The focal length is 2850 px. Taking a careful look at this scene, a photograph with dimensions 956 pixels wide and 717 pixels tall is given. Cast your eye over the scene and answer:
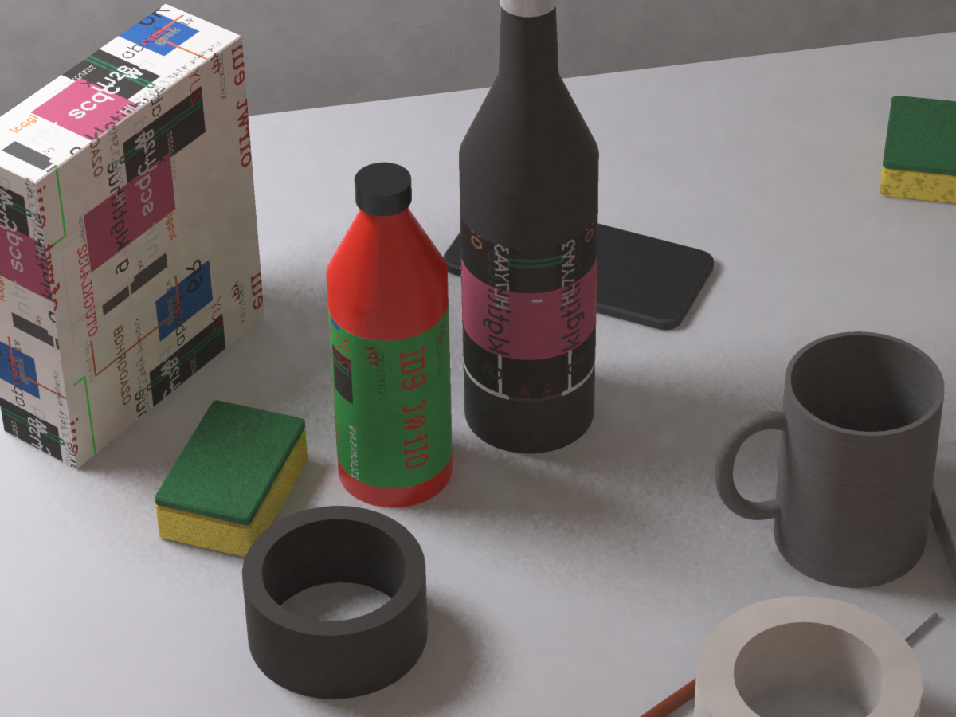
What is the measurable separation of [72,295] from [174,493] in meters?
0.123

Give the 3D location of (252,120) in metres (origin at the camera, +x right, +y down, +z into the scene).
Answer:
(-0.150, -0.158, 1.886)

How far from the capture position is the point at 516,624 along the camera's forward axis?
1532mm

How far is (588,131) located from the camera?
1.533 metres

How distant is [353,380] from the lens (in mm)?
1548

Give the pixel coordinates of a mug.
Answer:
(844, 476)

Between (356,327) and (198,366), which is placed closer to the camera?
(356,327)

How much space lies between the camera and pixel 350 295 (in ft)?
4.962

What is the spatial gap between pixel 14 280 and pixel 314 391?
0.207 meters

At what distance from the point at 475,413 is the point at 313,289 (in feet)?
0.552

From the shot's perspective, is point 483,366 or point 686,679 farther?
point 483,366

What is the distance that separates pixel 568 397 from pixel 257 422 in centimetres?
17.7

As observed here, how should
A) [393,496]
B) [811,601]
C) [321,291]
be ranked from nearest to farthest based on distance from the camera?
[811,601]
[393,496]
[321,291]

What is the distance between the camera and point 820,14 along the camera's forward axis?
7.482 feet

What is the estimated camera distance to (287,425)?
1609 millimetres

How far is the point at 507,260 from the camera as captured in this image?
1.545 m

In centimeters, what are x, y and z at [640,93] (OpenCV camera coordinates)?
(10.8, -17.7, 190.4)

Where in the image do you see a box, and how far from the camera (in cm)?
[124,233], 157.8 cm

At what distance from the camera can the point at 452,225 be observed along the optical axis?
1798 mm
